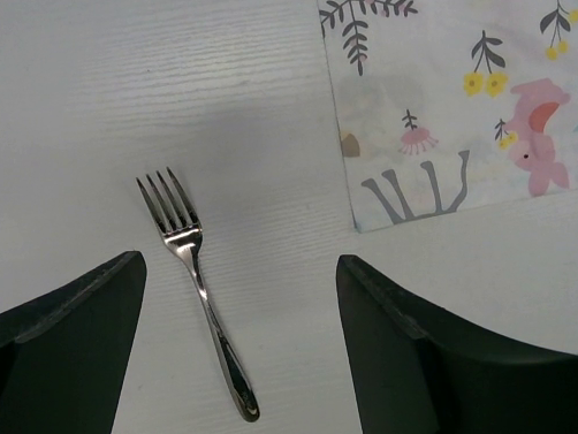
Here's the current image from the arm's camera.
Input: If I'm looking through this camera, how far away is the spot at x=449, y=1? Tell me briefly.
Output: 10.7 inches, roughly.
Input: Depth estimate for the silver fork at x=200, y=289, please. Tell me briefly.
Output: It's 11.5 inches away.
Input: Where along the depth axis is the spot at x=297, y=342, counting from the camera? Tell me briefly.
Output: It's 12.3 inches away.
Input: For this image, determine the depth of the spot at x=319, y=395. Tell me briefly.
Output: 12.8 inches.
Input: which one is more distant the spot at x=403, y=345 or the spot at x=495, y=182
Tell me briefly.
Output: The spot at x=495, y=182 is more distant.
Input: In three-dimensional space, how far apart are the silver fork at x=200, y=289 and the spot at x=529, y=150? Tell me briefly.
Output: I'd say 9.2 inches.
